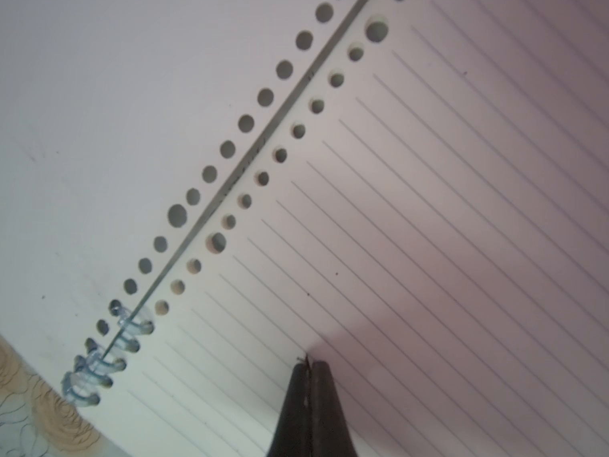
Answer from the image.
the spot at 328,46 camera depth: 0.08 m
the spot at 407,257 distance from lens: 0.09 m
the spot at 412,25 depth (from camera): 0.08 m
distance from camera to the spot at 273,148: 0.09 m
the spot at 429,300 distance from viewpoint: 0.09 m
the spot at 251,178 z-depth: 0.09 m
